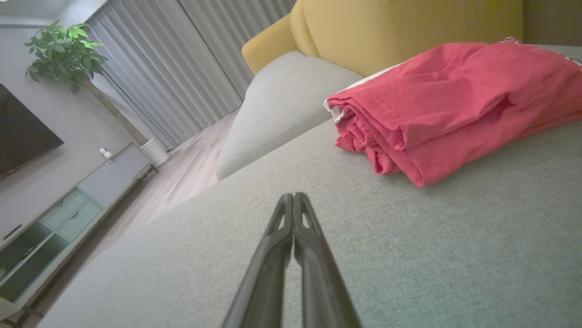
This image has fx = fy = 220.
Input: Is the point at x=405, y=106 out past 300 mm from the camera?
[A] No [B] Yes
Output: A
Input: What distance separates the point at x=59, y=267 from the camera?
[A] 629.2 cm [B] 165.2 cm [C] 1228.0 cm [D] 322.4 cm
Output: B
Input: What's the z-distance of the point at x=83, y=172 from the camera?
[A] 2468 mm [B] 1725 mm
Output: A
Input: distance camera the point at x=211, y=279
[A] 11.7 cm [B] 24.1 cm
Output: B
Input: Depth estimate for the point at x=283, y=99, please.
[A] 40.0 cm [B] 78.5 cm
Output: B
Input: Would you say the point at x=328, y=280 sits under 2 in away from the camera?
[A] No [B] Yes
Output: A
